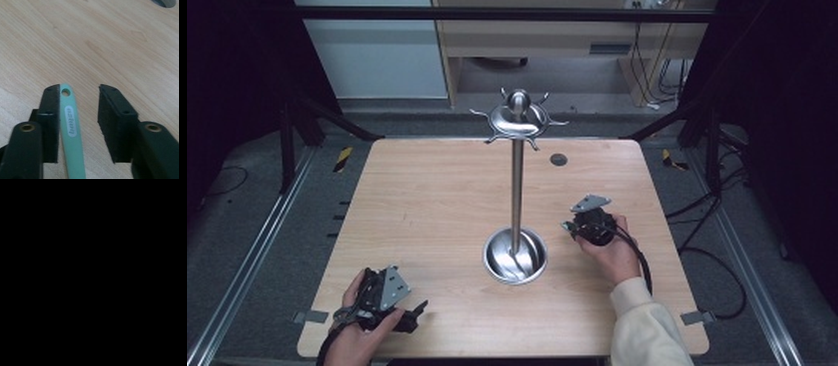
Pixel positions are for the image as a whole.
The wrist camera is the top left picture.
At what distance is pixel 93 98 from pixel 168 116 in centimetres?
7.5

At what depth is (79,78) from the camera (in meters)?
0.16

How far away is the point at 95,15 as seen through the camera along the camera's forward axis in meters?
0.20

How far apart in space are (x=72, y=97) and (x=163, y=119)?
88 mm

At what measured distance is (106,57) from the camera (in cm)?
18.4

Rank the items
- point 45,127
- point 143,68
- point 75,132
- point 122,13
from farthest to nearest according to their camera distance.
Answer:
1. point 122,13
2. point 143,68
3. point 75,132
4. point 45,127

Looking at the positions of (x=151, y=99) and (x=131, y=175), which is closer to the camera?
(x=131, y=175)

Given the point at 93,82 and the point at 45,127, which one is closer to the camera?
the point at 45,127

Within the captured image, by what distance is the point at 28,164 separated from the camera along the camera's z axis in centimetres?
5.0

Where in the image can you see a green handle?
[72,133]

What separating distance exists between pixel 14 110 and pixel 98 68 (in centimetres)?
8.7

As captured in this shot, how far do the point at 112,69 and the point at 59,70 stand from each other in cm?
5.3

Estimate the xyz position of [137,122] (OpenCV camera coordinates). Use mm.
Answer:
(19, 14, 76)

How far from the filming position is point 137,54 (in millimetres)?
200

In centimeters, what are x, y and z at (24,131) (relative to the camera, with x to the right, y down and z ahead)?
(-2.5, 1.6, 6.5)

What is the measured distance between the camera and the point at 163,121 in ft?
0.57

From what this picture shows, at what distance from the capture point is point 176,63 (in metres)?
0.21

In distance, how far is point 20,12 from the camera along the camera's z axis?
17.3 centimetres
